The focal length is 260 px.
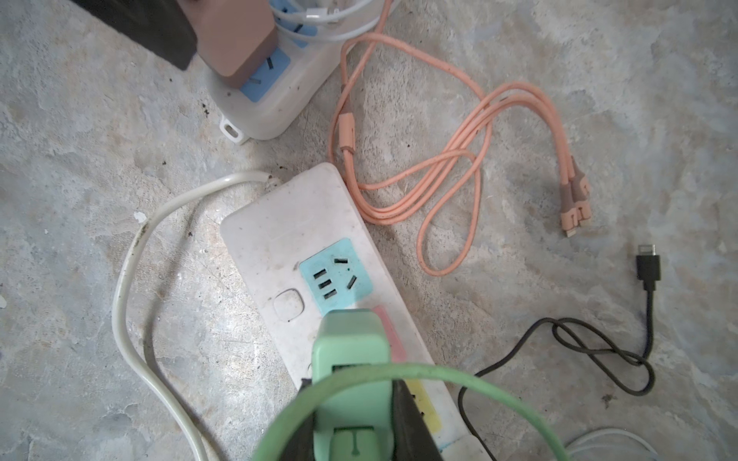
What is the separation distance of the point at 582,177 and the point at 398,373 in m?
0.182

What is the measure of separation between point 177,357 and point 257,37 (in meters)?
0.195

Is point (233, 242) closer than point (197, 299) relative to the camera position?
Yes

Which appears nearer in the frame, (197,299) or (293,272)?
(293,272)

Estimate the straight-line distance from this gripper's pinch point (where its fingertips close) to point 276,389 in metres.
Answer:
0.110

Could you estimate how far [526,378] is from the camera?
0.596ft

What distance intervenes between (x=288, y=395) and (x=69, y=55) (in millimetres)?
276

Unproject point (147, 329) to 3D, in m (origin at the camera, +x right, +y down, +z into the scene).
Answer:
(-0.147, 0.053, 0.182)

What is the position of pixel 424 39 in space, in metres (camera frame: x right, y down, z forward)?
(0.050, -0.141, 0.187)

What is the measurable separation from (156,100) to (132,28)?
0.446ft

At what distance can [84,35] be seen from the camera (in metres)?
0.186

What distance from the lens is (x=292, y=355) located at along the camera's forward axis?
151 mm

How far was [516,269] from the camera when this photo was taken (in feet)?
0.601

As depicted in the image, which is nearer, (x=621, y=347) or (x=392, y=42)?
(x=392, y=42)

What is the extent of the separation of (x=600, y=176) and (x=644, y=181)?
31 mm

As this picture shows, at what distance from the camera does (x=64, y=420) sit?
181 millimetres

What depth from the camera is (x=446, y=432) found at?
0.494 feet

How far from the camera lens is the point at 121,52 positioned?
18.6 centimetres

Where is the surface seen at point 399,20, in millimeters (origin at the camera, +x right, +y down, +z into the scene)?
(32, -154, 187)

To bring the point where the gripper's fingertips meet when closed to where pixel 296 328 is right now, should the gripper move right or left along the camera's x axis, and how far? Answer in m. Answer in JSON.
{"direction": "left", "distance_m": 0.033}

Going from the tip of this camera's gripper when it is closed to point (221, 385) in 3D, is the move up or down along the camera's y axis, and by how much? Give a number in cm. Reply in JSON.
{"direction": "down", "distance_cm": 3.9}

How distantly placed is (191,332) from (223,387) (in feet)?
0.140

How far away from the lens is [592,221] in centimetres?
18.4

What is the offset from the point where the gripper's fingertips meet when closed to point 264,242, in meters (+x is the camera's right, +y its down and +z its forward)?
(-0.053, -0.053, 0.058)

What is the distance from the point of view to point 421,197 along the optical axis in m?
0.183
